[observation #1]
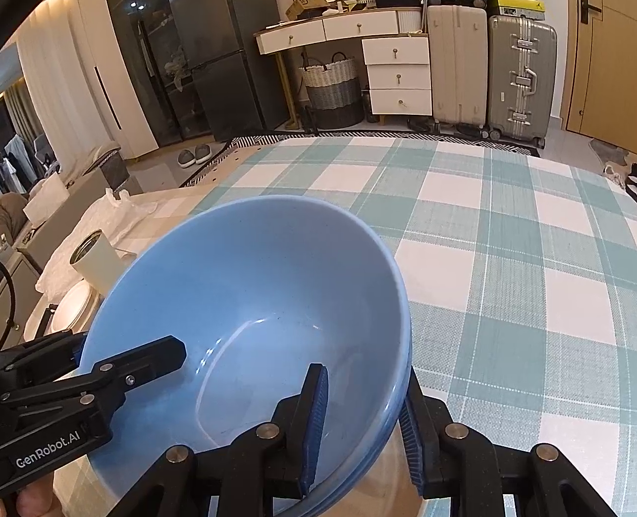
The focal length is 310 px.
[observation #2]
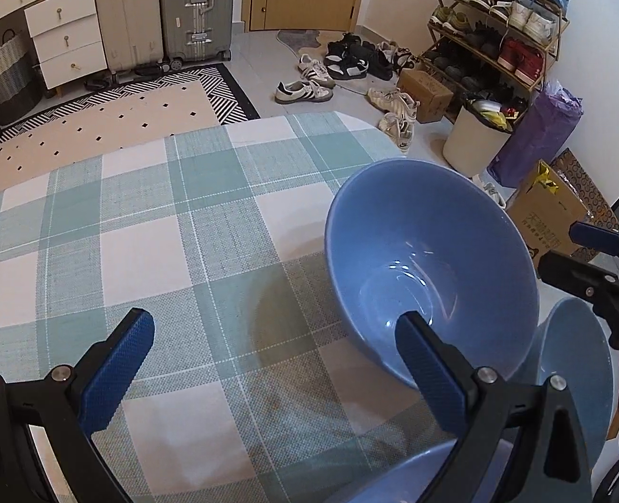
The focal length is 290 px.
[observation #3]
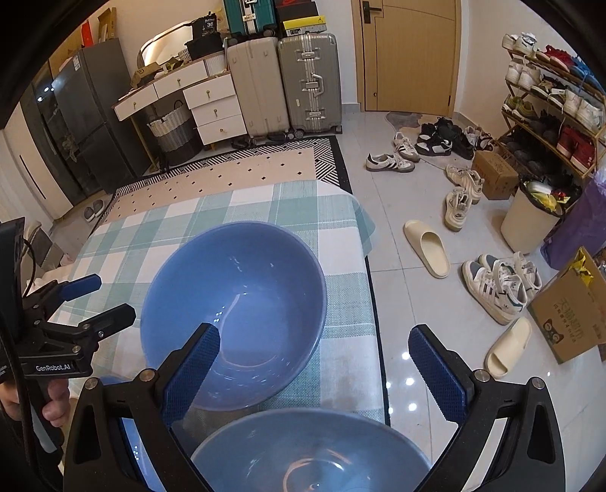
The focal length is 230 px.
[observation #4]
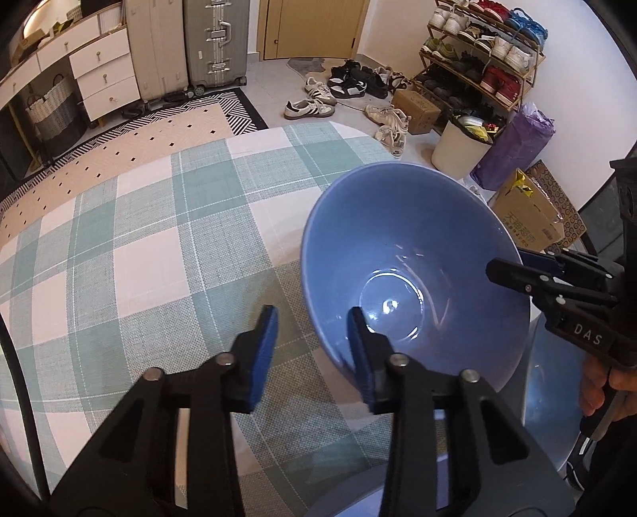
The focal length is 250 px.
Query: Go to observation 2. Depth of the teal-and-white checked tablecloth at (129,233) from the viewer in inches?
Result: 10.6
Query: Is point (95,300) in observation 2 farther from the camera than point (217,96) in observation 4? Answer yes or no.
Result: no
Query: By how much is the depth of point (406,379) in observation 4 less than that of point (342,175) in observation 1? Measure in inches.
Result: 16.1
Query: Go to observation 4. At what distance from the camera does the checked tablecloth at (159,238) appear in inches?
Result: 9.4
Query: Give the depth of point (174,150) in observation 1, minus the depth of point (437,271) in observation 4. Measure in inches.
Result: 100.0
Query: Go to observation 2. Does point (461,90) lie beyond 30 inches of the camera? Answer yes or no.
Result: yes
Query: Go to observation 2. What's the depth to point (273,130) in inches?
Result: 15.4
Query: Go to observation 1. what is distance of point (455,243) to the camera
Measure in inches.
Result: 12.5
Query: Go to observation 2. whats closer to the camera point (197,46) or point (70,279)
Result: point (70,279)
